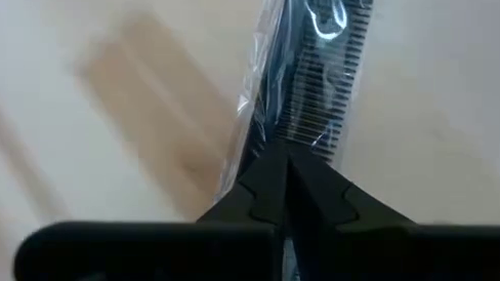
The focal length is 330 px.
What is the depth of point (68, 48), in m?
0.11
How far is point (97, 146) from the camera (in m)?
0.10
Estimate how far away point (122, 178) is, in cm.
10.2
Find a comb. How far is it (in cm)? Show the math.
Location: (318, 41)
Opposite edges: (265, 70), (351, 93)
Size in the image = √((351 - 265)² + (93 - 70)²) = 89 px
True size ≈ 2.6 cm
Depth = focal length · true size / size in the image = 330 · 2.6 / 89 = 9.6 cm
